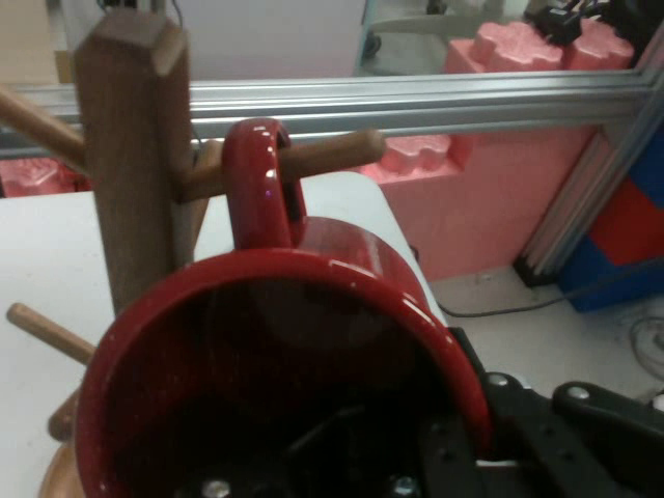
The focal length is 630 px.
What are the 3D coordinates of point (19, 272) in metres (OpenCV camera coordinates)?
(-0.246, 0.019, 0.497)

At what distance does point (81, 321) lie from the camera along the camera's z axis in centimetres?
47.6

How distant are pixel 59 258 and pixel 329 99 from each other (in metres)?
0.408

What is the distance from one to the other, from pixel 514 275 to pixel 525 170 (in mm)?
318

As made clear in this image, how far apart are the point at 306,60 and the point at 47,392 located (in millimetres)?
710

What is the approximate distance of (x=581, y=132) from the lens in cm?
111.6

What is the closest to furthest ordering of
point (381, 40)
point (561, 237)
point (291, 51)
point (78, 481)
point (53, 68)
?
point (78, 481)
point (53, 68)
point (291, 51)
point (561, 237)
point (381, 40)

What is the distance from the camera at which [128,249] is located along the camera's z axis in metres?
0.193

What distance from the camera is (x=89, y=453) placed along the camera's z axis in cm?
13.8

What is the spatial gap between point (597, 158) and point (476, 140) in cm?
25.9

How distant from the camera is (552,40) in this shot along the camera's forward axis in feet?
3.385

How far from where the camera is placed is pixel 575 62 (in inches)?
40.90

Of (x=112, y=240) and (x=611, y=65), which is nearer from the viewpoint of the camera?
(x=112, y=240)

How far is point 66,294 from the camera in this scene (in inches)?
19.31

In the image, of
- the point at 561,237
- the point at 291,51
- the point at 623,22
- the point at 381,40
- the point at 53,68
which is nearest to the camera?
the point at 53,68

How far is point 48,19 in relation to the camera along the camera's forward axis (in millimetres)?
706

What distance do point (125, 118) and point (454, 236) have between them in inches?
43.84

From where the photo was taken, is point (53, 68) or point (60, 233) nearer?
point (60, 233)

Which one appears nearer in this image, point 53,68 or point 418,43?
point 53,68

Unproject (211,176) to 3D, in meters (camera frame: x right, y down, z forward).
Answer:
(-0.035, -0.020, 0.179)

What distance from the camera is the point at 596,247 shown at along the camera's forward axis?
4.143 ft

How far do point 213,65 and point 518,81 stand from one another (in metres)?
0.455

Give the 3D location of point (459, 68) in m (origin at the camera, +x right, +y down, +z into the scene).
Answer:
(0.208, -0.295, 1.037)
